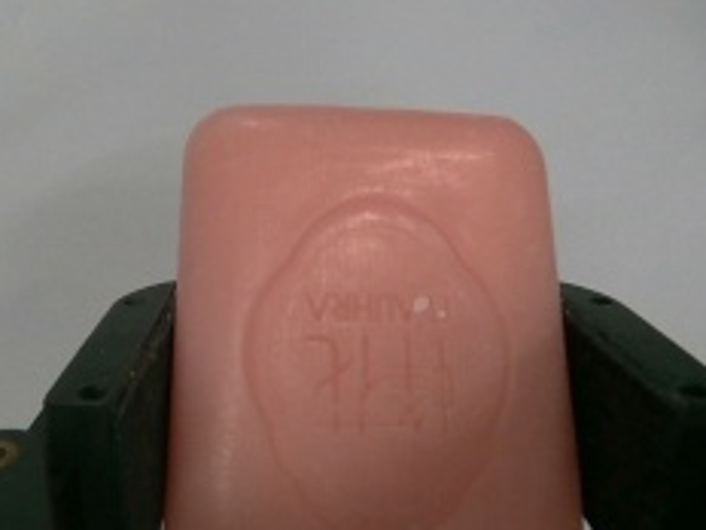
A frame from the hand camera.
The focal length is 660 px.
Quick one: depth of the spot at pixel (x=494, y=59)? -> 190 mm.
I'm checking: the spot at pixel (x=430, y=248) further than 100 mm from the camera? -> No.
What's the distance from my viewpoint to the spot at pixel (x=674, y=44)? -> It's roughly 202 mm from the lens.
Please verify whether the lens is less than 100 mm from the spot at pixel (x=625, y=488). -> Yes.
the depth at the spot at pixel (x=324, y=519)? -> I'd say 67 mm.
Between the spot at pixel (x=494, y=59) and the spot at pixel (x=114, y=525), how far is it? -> That's roughly 164 mm.
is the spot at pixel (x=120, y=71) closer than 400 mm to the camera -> Yes.
